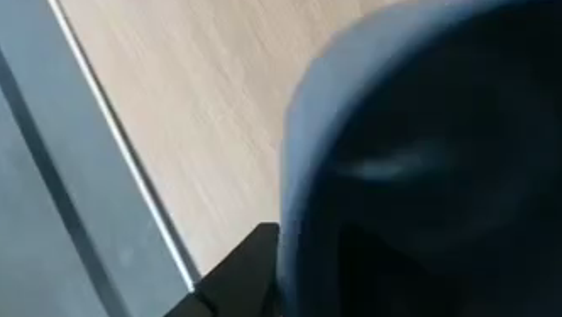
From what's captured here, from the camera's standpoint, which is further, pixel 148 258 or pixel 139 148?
pixel 148 258

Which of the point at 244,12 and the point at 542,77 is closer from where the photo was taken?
the point at 542,77

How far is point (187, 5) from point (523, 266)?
155 mm

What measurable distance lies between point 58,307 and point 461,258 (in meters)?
1.694

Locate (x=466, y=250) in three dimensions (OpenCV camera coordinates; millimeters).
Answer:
(49, 24, 147)

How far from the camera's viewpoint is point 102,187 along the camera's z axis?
146.2cm

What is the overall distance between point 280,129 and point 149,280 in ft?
4.282

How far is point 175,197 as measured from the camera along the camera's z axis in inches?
9.39

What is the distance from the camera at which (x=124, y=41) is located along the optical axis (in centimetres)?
23.7

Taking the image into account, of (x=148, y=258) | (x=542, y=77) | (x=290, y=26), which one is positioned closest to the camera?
(x=542, y=77)

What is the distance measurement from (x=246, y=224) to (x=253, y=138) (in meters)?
0.036

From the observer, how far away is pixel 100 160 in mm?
1451

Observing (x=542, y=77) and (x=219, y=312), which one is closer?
(x=219, y=312)

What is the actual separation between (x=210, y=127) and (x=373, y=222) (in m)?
0.100

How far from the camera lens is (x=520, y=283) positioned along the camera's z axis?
0.139 meters

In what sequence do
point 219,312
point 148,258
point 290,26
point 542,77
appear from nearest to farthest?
1. point 219,312
2. point 542,77
3. point 290,26
4. point 148,258

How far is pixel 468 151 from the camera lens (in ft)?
0.475

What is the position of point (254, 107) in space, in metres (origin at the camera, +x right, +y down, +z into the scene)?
(-0.010, -0.020, 0.211)

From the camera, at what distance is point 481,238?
14.7 centimetres

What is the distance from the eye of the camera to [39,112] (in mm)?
1544

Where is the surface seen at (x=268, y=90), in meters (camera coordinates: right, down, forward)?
(-0.005, -0.026, 0.207)

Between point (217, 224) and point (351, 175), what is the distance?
101 millimetres

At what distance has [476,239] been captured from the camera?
14.7cm
